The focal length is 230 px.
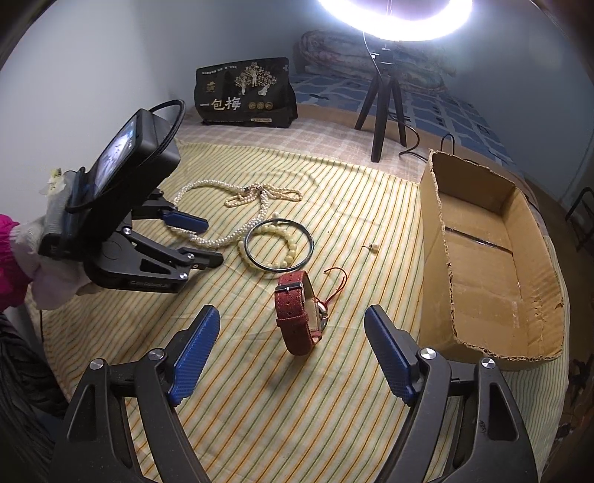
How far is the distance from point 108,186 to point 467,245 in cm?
34.2

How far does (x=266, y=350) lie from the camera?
17.5cm

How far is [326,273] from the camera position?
0.709 ft

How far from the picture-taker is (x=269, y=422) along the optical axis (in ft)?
0.452

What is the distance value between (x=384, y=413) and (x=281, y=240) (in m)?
0.196

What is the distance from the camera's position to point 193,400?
5.77 inches

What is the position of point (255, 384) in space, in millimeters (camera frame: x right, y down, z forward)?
(-29, 110, 157)

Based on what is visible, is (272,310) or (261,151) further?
(261,151)

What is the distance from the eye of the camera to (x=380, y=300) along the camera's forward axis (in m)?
0.195

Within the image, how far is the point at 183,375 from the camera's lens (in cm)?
6.6

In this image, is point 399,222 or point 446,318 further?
point 399,222

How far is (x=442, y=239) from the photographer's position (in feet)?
0.525

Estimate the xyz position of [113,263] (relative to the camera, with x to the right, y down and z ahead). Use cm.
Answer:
(-11.7, 1.1, 11.6)

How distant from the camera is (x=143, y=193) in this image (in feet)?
0.362

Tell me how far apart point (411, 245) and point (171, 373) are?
0.248 m

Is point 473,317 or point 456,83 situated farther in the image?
point 456,83

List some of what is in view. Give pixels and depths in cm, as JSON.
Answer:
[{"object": "small earring", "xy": [373, 246], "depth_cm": 22.9}, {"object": "open cardboard box", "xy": [482, 268], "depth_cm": 20.0}, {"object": "black bag", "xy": [244, 93], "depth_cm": 39.9}, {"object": "red watch", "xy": [297, 316], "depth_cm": 13.9}]

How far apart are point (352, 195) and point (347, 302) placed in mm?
148
